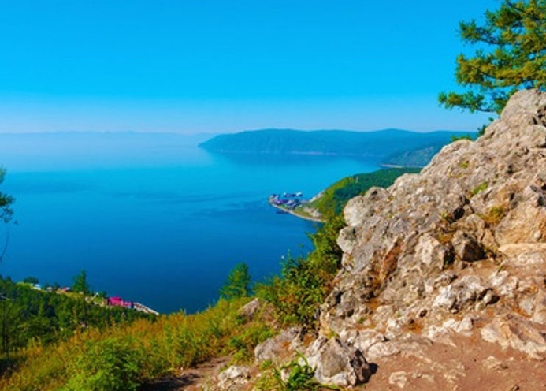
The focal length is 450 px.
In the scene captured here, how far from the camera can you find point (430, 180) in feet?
31.1

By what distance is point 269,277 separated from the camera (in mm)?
10411

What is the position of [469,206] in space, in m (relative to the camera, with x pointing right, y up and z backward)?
(3.12, -0.22, -8.01)

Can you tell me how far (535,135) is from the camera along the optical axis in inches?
364

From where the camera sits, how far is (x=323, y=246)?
10396mm

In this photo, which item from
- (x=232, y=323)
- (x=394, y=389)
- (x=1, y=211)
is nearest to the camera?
(x=394, y=389)

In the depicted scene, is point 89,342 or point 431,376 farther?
point 89,342

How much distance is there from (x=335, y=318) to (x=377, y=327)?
1018 mm

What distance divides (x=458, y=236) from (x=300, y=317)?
325cm

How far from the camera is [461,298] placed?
247 inches

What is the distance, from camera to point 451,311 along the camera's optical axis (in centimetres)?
622

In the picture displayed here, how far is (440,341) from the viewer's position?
5704 millimetres

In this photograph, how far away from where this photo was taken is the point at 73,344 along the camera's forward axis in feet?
42.7

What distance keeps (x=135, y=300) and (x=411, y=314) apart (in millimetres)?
75329

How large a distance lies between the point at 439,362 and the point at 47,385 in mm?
10765

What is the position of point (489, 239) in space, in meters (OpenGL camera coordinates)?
(3.15, -0.69, -7.35)

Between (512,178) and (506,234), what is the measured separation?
1248mm

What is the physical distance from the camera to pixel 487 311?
603cm

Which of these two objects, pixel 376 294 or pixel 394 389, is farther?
pixel 376 294

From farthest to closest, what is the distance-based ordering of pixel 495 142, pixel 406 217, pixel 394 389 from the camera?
pixel 495 142 > pixel 406 217 > pixel 394 389

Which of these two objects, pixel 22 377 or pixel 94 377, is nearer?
pixel 94 377

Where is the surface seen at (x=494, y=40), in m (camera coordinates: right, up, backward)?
(6.85, 4.85, -16.26)

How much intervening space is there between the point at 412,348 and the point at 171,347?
6569 mm
